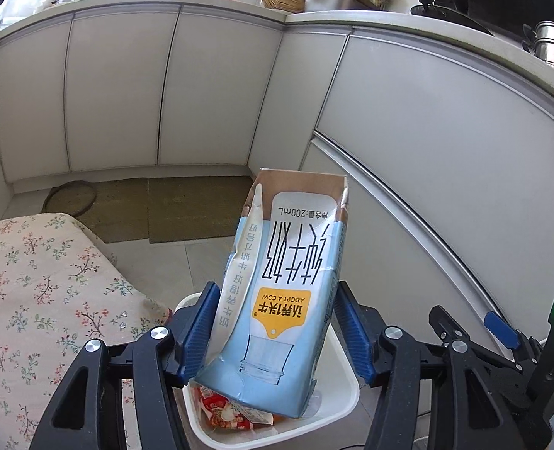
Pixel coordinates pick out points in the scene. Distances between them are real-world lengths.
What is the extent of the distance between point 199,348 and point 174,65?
34.89 inches

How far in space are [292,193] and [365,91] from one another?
47.7cm

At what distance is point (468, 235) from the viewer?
293 millimetres

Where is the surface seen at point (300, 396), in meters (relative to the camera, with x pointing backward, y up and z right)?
(-0.075, -0.067, 0.009)

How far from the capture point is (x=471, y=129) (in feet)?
0.866

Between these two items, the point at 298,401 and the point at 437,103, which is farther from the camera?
the point at 437,103

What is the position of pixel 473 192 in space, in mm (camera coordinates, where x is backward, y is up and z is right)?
(-280, 53, 311)

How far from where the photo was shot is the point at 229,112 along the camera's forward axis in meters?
0.861

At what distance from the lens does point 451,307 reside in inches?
12.31

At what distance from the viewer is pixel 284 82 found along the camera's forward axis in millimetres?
732

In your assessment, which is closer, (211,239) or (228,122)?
(211,239)

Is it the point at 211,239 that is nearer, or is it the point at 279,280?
the point at 279,280

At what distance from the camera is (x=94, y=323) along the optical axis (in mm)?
228

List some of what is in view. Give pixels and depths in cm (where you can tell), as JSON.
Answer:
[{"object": "floral cushion", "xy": [39, 285]}, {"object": "white bin", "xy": [340, 405], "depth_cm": 25.9}]

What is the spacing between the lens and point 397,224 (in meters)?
0.421

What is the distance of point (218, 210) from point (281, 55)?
651 millimetres

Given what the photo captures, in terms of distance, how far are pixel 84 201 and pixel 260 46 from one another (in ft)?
2.939

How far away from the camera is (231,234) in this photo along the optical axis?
2.678 ft
